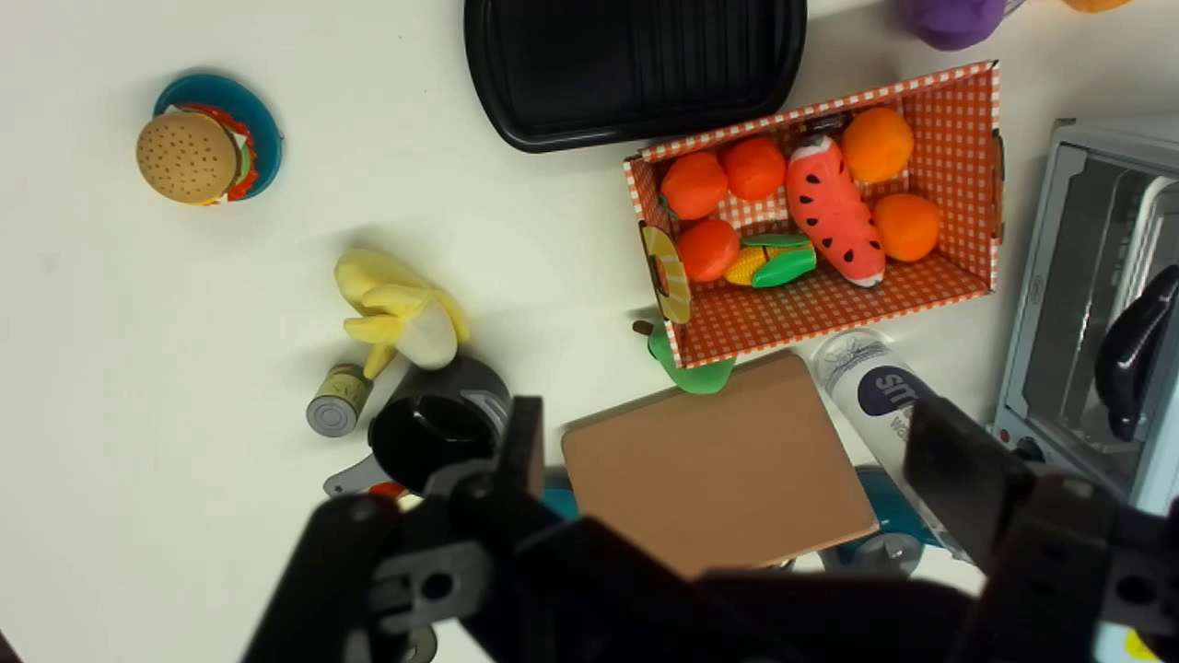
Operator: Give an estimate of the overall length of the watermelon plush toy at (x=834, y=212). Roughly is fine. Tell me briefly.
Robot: Maybe 135 mm.
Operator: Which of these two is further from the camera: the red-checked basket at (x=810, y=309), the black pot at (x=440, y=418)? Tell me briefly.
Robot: It would be the black pot.
